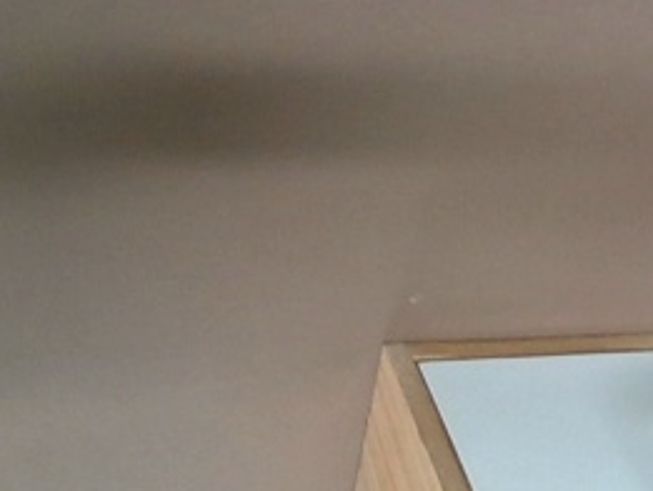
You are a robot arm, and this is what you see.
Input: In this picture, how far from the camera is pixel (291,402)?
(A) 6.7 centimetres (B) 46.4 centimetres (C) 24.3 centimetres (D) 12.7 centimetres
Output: (B) 46.4 centimetres
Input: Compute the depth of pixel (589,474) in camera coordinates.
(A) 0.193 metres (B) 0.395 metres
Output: (B) 0.395 metres
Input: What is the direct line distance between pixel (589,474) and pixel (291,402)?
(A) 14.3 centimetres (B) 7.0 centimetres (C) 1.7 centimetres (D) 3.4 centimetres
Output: (A) 14.3 centimetres
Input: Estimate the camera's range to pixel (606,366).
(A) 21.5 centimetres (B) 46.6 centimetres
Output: (B) 46.6 centimetres
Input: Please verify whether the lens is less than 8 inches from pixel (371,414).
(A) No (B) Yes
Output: (A) No
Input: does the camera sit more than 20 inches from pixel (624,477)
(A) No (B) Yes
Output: (A) No
